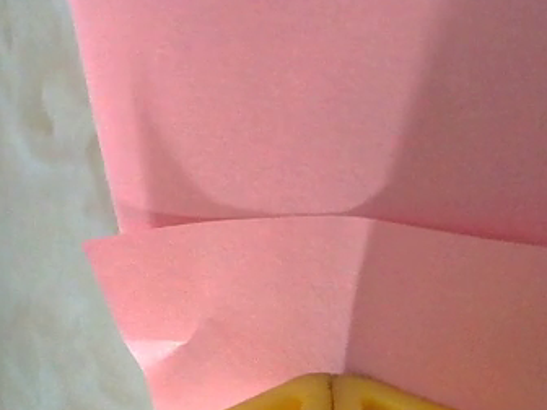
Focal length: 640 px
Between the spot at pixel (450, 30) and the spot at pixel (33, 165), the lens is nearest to the spot at pixel (450, 30).
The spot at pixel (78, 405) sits 16 cm from the camera.
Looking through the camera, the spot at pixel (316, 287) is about 9 cm away.
